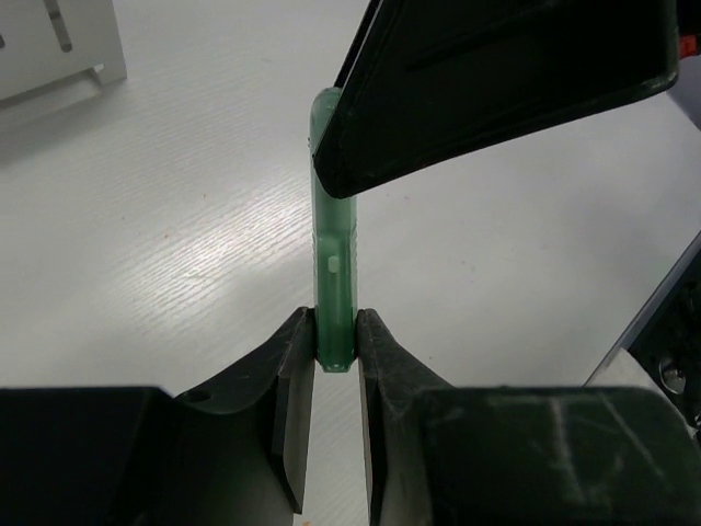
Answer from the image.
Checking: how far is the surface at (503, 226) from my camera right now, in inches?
13.9 in
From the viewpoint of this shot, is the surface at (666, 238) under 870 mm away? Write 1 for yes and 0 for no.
1
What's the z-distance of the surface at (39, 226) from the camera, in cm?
24.2 cm
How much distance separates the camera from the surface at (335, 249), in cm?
12.7 cm
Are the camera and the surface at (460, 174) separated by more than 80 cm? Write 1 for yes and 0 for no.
0
